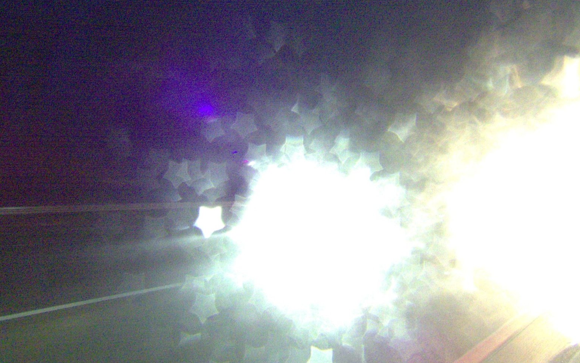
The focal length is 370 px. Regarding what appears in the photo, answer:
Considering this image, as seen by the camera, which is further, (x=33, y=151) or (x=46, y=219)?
(x=33, y=151)

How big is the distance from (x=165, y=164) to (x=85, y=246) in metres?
23.8

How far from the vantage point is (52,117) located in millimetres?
34944

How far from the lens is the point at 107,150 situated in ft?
245

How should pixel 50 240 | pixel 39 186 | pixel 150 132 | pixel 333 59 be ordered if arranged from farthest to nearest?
pixel 39 186 → pixel 150 132 → pixel 50 240 → pixel 333 59

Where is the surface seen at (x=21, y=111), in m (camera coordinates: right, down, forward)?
(-25.70, -6.43, 33.51)

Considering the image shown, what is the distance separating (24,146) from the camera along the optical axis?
3399cm

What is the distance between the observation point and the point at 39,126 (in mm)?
34921

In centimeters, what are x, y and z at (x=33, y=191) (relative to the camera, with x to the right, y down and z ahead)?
(-2527, 94, 3457)

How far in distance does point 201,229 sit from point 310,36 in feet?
38.7

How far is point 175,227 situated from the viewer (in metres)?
13.4

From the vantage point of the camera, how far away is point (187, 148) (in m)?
27.3

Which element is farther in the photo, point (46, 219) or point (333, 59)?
point (46, 219)

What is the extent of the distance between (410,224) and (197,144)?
25.9 metres

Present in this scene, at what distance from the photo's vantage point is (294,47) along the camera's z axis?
1.31m

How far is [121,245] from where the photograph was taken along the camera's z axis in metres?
8.61

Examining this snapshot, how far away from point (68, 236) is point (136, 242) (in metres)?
3.08

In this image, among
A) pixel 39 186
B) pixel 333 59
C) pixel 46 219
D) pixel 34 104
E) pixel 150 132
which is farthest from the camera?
pixel 39 186

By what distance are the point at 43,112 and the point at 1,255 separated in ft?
113

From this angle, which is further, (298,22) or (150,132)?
(150,132)

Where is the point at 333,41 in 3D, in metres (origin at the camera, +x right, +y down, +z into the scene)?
(0.14, -0.44, 1.23)

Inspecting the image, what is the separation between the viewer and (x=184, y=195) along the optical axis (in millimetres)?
32053

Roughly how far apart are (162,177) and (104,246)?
20829mm
